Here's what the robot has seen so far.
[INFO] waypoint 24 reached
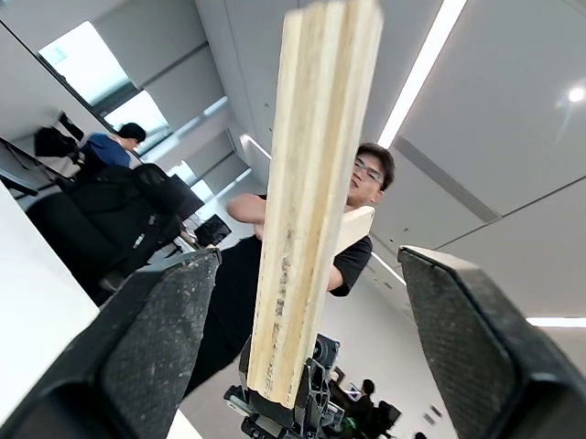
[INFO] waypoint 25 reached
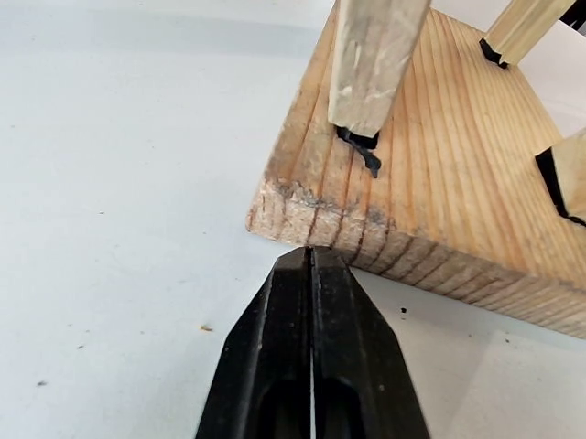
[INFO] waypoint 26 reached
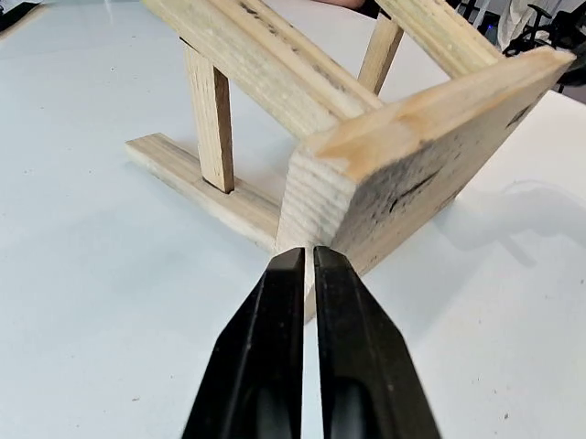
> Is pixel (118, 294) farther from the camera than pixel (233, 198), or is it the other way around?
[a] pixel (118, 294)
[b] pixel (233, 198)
[b]
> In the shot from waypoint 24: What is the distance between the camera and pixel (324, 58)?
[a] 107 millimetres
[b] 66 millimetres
[a]
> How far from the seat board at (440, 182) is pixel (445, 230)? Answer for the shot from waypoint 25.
23 millimetres
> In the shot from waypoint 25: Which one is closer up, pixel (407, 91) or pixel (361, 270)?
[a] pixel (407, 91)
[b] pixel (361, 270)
[b]
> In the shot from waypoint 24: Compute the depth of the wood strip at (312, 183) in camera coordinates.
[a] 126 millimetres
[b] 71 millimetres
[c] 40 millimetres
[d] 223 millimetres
[a]
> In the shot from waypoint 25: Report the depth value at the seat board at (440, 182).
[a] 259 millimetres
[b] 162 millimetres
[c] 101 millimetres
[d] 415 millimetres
[c]
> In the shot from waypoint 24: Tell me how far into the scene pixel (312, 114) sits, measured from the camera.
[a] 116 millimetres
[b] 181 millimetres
[a]
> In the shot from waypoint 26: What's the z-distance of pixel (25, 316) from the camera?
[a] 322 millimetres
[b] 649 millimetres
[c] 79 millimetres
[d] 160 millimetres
[d]
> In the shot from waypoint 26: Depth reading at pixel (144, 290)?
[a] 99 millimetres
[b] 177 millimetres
[b]
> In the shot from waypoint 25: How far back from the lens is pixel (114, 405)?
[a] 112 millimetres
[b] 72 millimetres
[b]
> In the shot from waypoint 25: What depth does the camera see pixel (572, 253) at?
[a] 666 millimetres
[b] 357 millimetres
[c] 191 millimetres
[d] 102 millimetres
[d]
